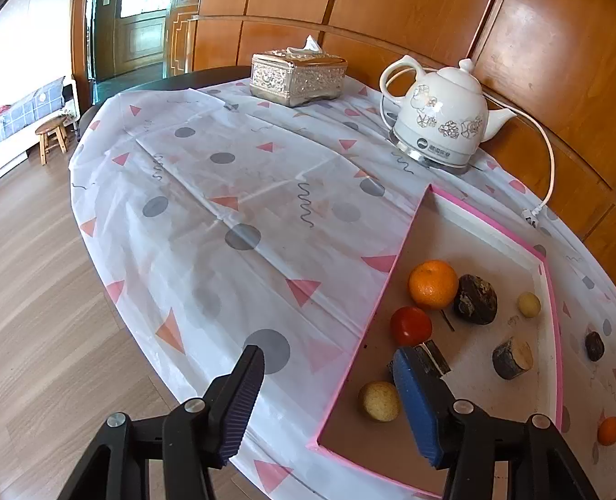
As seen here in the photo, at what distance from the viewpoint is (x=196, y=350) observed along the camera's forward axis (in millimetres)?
176

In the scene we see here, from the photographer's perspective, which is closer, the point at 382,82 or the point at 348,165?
the point at 348,165

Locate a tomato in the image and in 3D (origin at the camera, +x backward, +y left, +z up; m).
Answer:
(411, 325), at (-0.174, -0.069, -0.050)

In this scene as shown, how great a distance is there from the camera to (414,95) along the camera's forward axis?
0.37m

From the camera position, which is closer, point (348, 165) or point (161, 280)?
point (161, 280)

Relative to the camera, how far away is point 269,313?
0.619 ft

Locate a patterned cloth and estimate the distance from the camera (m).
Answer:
[239, 215], 0.250 m

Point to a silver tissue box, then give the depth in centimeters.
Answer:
[298,78], 43.7 centimeters

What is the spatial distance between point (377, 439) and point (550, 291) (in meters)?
0.26

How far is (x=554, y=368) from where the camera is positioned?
0.16m

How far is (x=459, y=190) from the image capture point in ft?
1.19

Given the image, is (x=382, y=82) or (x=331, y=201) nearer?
(x=331, y=201)

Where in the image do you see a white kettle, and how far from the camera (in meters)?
(443,129), 0.360 meters

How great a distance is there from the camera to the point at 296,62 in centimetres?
41.5

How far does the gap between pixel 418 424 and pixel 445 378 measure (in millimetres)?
123

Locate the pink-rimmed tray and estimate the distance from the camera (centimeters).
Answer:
[466,381], 17.0 centimeters

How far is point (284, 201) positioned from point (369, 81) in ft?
1.61

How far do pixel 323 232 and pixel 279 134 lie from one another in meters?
0.20

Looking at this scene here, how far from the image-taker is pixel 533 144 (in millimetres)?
374

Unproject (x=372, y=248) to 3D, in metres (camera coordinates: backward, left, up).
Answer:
(-0.253, -0.059, 0.001)

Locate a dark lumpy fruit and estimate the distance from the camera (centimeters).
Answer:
[475, 299], 19.8 centimeters

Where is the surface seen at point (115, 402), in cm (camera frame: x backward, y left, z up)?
(-51.3, 50.7, -37.0)

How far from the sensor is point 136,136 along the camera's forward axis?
33.3 cm
